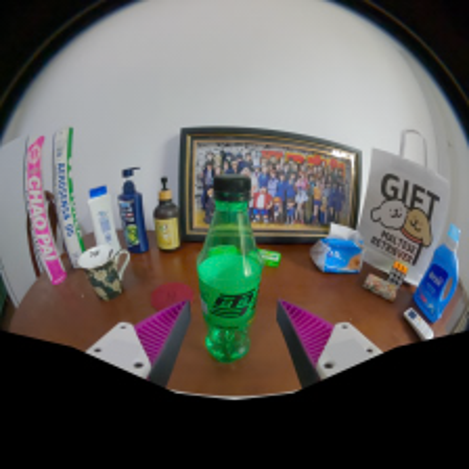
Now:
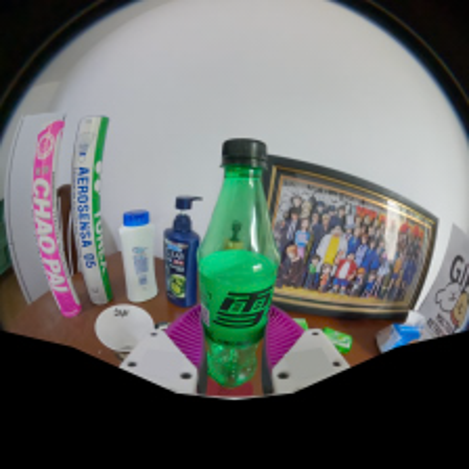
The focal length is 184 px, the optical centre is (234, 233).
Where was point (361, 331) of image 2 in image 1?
[294, 252]
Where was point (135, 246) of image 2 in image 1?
[99, 210]
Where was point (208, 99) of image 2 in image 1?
[140, 97]
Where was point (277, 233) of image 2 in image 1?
[199, 182]
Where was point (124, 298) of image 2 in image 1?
hidden
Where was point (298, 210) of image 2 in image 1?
[211, 162]
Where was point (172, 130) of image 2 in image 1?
[116, 127]
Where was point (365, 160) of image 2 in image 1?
[268, 115]
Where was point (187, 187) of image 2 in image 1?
[131, 166]
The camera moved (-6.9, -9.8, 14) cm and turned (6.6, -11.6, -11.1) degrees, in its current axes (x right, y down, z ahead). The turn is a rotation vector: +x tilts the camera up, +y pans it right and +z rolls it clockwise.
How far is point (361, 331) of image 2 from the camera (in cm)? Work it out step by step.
Match in image 1: (294, 252)
Lens distortion: too large to triangulate
Depth by eye ≈ 33.5 cm
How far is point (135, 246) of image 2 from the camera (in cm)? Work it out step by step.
Match in image 1: (99, 210)
Lens distortion: too large to triangulate
Depth by eye ≈ 32.3 cm
